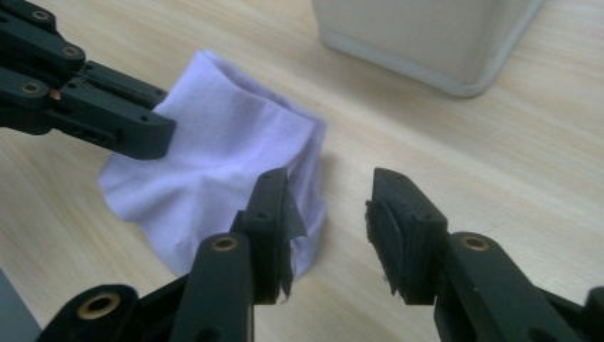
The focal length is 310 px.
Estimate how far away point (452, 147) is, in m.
0.155
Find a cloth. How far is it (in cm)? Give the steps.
Location: (220, 161)
Edges: (174, 271), (281, 96)
Span in pixels = √((281 − 174)² + (271 − 96)²) = 205 px
Real span ≈ 9.5 cm
Distance = focal length × real span ÷ span in pixels = 310 × 9.5 ÷ 205 = 14.4 cm
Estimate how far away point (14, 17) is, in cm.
12.4
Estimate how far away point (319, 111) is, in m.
0.181
